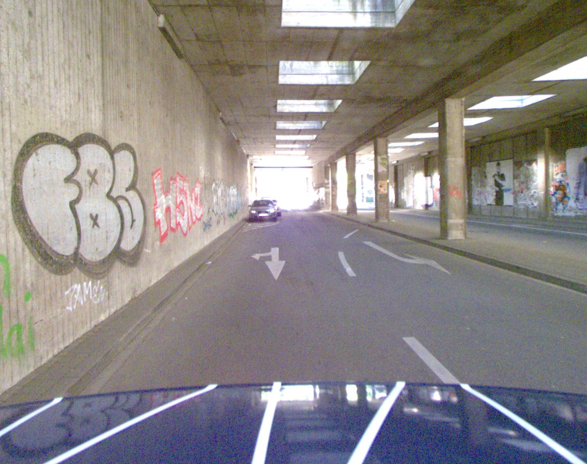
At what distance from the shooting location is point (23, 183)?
2.99m

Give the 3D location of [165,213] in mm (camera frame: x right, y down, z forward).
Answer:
(-2537, -375, 7048)

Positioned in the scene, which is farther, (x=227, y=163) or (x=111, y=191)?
(x=227, y=163)

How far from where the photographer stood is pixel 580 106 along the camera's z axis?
14.7 meters

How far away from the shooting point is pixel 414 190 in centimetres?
3532

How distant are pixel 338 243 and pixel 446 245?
11.1ft

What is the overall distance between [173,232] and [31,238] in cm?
451

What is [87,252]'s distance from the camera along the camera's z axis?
4.04m

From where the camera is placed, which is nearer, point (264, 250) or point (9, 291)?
point (9, 291)

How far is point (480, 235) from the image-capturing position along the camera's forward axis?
45.7 feet

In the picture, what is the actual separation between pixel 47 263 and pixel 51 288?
28 centimetres

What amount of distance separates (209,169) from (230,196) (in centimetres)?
558

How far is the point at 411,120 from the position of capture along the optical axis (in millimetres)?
13028

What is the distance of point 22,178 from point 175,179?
486 cm

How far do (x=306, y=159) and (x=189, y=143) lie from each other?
2566 cm

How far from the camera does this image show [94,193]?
4197mm

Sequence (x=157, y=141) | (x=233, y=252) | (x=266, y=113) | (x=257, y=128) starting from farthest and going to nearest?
(x=257, y=128) → (x=266, y=113) → (x=233, y=252) → (x=157, y=141)

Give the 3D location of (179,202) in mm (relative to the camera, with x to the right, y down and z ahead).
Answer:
(-2604, -685, 8129)

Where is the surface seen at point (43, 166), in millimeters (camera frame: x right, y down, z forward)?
(-2339, -611, 3258)

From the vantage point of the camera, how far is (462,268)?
8.07 meters

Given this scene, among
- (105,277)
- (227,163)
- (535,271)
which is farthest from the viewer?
(227,163)

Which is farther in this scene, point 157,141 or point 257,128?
point 257,128

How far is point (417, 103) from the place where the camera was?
1234cm
